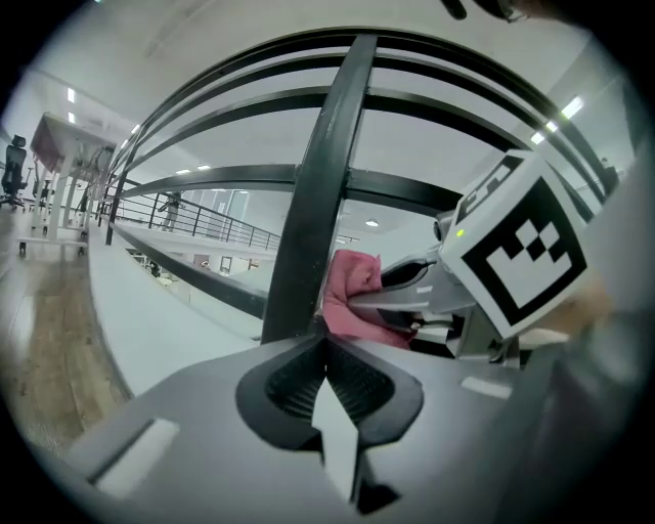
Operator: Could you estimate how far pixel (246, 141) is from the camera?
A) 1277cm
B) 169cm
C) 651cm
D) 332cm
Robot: D)
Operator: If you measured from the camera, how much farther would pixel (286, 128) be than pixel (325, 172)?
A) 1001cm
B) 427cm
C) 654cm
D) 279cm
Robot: D)
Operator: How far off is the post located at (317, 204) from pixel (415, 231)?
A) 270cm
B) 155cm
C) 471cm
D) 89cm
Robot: B)
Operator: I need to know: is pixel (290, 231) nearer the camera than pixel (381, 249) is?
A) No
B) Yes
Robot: B)
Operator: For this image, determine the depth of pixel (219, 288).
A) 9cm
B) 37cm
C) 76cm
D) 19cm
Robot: D)
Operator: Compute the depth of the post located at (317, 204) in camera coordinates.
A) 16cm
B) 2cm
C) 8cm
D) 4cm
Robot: A)
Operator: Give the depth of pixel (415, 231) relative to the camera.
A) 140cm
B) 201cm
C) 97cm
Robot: A)
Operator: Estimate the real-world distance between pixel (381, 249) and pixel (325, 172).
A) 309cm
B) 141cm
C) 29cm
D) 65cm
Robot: B)
